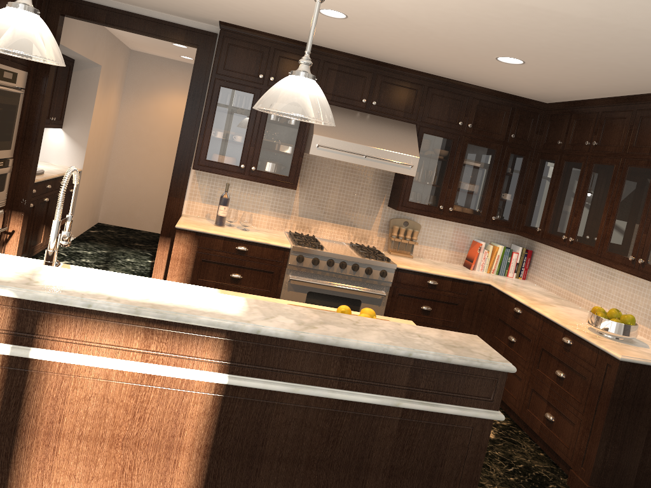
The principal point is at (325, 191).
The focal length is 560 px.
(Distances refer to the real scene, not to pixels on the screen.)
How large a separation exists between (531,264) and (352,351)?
4.03 m

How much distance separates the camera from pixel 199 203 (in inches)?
200

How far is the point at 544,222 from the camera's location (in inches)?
192

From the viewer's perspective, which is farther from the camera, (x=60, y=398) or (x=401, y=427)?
(x=401, y=427)

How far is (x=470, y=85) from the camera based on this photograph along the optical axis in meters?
5.06

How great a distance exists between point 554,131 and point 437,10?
2486mm

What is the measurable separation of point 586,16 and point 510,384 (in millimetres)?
2921

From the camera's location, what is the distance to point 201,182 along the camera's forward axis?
16.6 feet

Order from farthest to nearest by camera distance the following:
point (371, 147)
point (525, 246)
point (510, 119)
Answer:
point (525, 246) > point (510, 119) > point (371, 147)

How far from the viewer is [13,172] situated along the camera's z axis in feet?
15.2

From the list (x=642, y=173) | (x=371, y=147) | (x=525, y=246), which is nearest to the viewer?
(x=642, y=173)

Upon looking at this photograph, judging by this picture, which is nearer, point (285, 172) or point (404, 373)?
point (404, 373)

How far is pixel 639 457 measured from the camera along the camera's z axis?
340 centimetres

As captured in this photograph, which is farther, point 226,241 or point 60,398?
point 226,241

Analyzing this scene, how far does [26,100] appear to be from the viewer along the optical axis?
182 inches

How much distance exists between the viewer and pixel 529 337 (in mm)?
4238

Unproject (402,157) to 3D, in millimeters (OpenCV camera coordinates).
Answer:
(644, -284, 4721)

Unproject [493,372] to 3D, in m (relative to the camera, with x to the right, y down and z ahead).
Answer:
(0.61, 0.66, 2.05)

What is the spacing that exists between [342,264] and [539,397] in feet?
5.74

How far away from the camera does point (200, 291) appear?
6.93ft

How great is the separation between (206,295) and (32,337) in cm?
58

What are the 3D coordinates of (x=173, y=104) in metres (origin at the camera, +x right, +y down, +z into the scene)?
(-2.26, -1.28, 8.34)

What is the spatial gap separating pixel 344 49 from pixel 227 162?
1.38m
